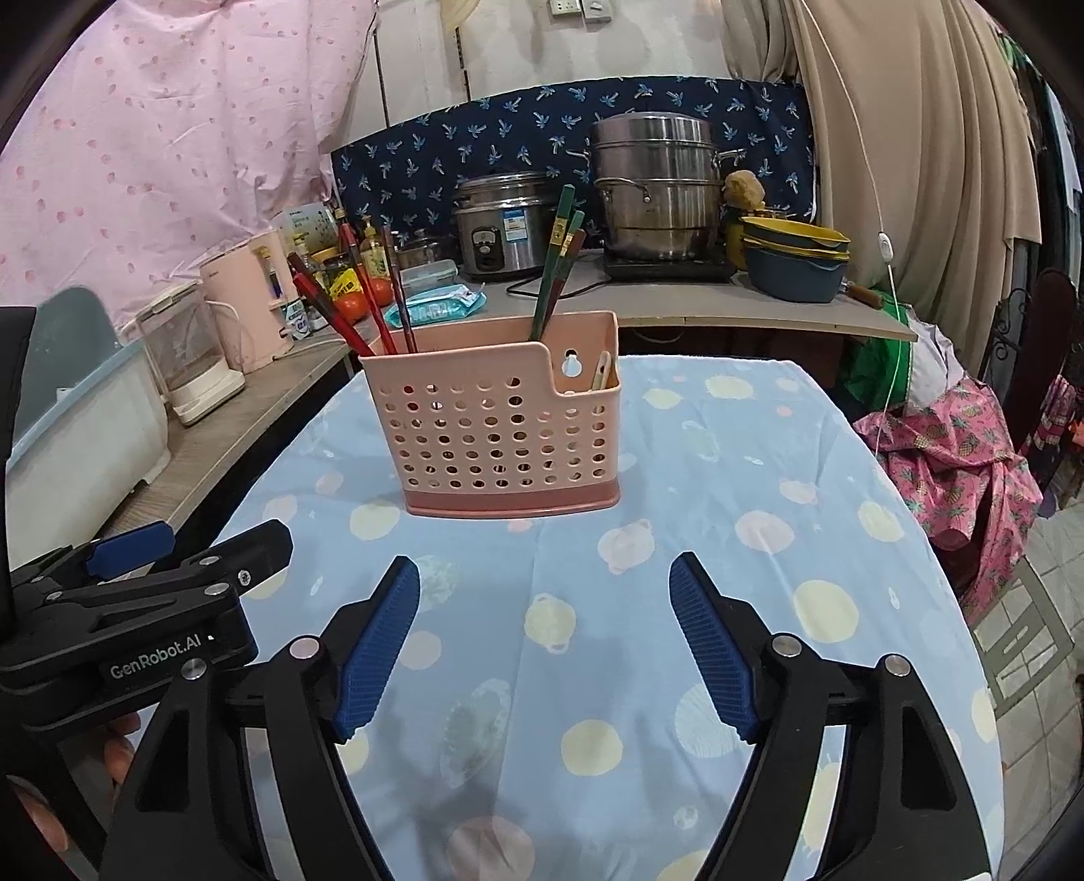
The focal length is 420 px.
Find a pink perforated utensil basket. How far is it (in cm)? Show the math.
Position in the image: (483, 429)
Endpoints: (382, 427), (618, 409)
Apparent span = sqrt((618 - 382)^2 + (427 - 409)^2) = 237 px
True span: about 17.8 cm
Distance from the camera = focal length * true span / apparent span = 420 * 17.8 / 237 = 31.5 cm
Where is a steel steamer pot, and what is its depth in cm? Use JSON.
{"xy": [660, 169], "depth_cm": 65.3}
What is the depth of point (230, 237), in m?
0.687
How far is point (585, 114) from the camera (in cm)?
85.3
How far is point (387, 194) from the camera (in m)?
1.066
